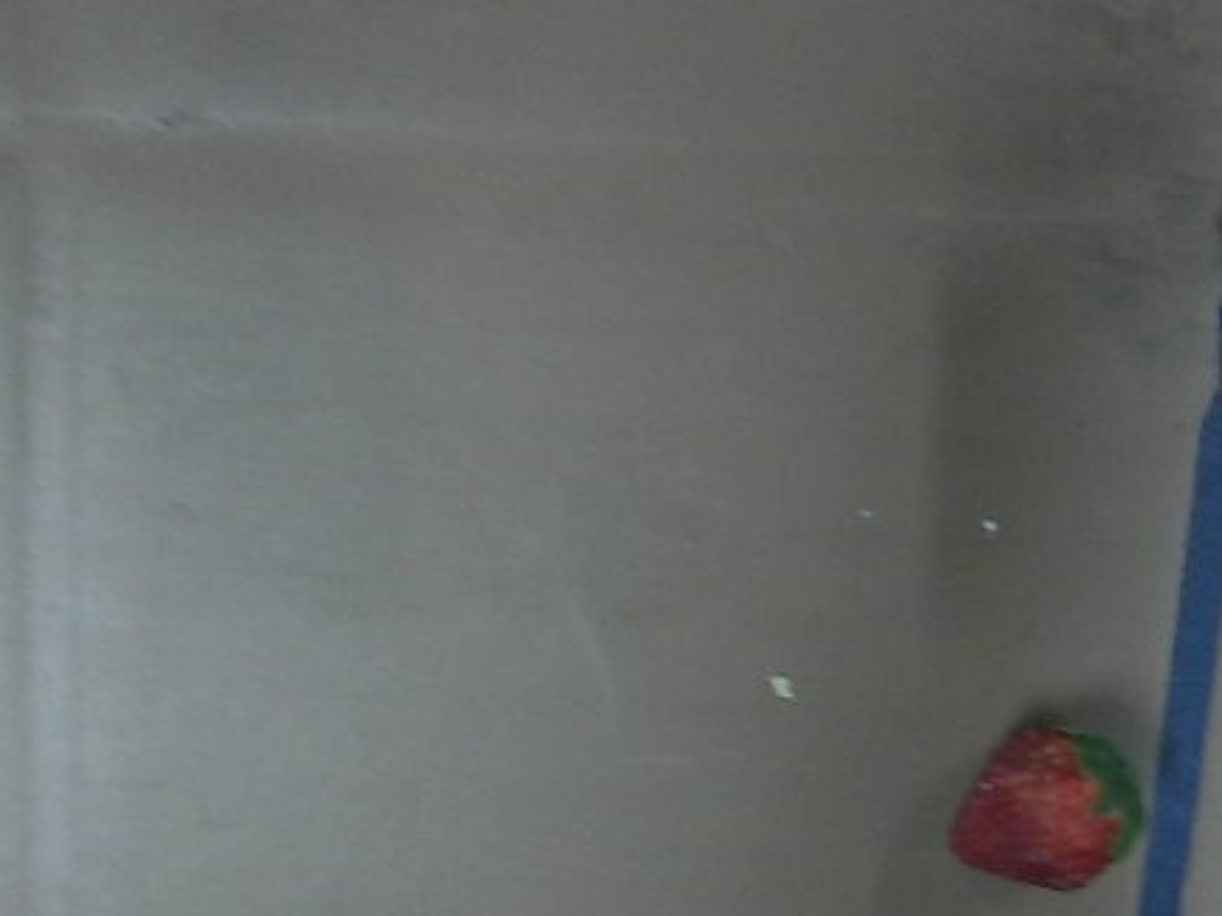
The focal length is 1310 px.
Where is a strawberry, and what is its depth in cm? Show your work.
Pixel: (1052, 810)
Edges: (979, 782), (1136, 835)
Span in pixels = √((1136 − 979)² + (835 − 782)²) = 166 px
Actual span ≈ 3.4 cm
Depth = focal length × actual span ÷ span in pixels = 1310 × 3.4 ÷ 166 = 26.8 cm
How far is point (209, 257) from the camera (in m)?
0.26
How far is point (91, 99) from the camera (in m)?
0.25
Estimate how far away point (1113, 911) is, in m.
0.29
